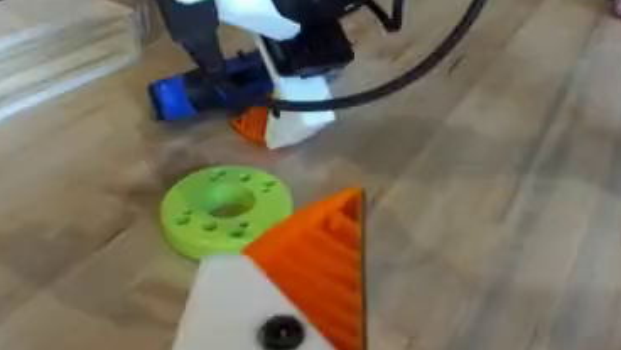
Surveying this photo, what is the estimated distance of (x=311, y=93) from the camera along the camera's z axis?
50.0 cm

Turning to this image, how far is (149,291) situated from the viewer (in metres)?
0.395

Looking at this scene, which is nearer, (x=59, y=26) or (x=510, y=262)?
(x=510, y=262)

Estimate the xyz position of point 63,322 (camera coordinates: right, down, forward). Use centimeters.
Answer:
(-14.5, 8.7, 37.4)

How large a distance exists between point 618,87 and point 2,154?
607mm

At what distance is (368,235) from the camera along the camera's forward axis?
0.442 metres

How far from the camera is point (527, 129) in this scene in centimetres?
57.3

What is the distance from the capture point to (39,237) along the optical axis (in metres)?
0.435

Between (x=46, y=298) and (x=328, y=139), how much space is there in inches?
10.26

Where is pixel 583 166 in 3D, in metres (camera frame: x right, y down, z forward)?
(0.240, -0.007, 0.524)

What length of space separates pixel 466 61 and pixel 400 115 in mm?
158

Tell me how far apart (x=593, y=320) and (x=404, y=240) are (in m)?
0.136

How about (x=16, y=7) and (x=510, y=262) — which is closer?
(x=510, y=262)

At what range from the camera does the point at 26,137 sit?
536 mm

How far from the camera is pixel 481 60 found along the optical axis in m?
0.698

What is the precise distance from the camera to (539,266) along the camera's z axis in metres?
0.421

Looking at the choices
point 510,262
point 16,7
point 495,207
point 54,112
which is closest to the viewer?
point 510,262
